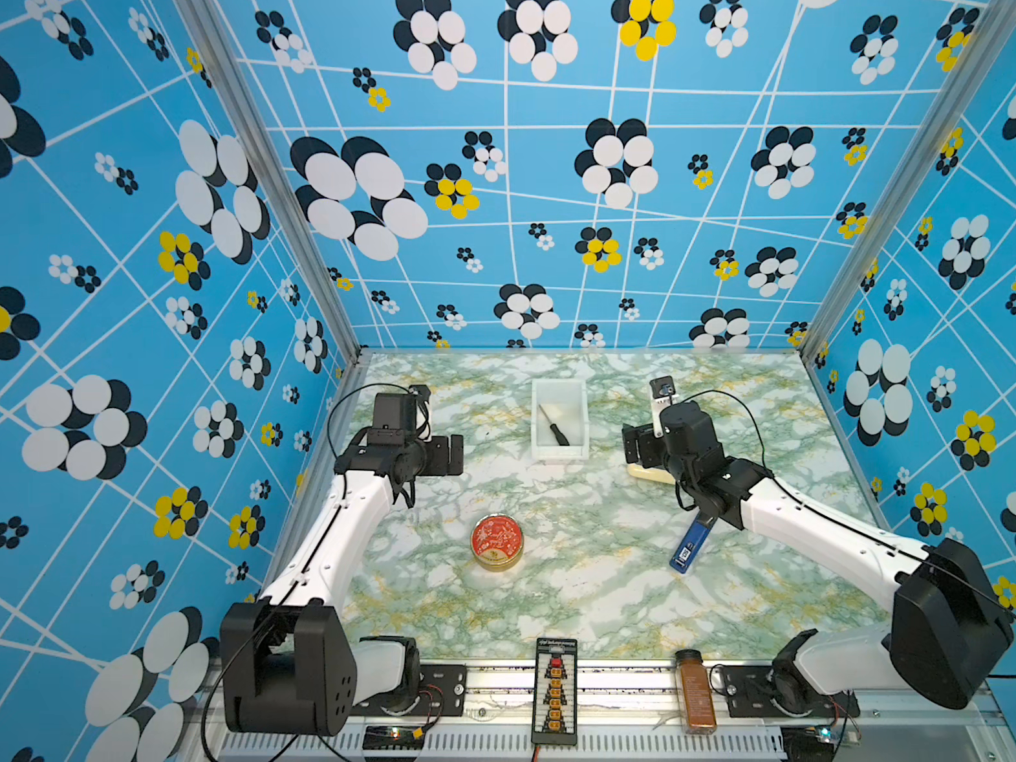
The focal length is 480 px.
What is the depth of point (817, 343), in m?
1.20
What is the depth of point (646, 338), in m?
1.25
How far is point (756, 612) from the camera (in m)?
0.82
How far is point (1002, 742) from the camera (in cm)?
71.2
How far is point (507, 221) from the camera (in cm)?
99.7
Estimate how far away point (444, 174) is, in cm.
92.4
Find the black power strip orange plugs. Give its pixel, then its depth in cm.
(555, 722), 70.6 cm
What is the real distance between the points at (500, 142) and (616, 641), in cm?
90.6
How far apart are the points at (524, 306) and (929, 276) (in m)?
0.81
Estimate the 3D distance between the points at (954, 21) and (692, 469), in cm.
80.0
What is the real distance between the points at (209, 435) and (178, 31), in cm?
60.2
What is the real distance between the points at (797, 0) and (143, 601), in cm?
127.5
